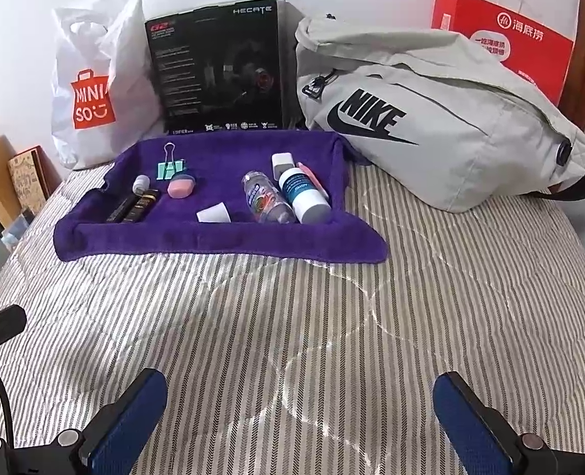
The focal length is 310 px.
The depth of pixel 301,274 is 11.7 inches.
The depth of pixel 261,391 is 8.6 inches.
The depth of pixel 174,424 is 7.9 inches.
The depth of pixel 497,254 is 12.1 inches.
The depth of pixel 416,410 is 7.9 inches.
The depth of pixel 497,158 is 10.8 inches.
